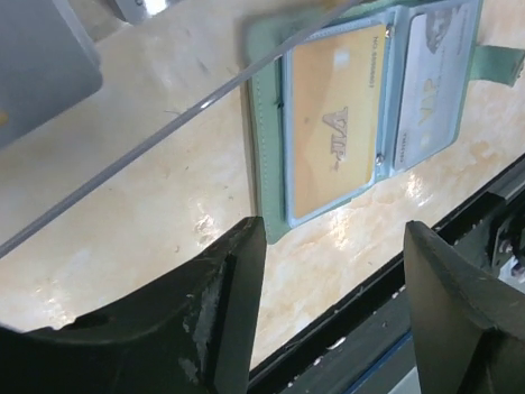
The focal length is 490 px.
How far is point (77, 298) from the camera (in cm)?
17.8
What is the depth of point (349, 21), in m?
0.208
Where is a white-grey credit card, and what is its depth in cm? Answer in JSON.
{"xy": [443, 25], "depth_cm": 25.0}
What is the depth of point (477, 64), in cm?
30.0
